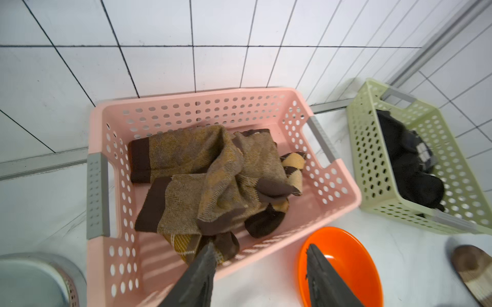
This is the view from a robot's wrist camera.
The Euclidean distance from the gripper fingertips to the orange bowl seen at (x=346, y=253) is twenty-one centimetres.
The Euclidean distance from the gripper fingertips to the pink basket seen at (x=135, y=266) is seventeen centimetres.
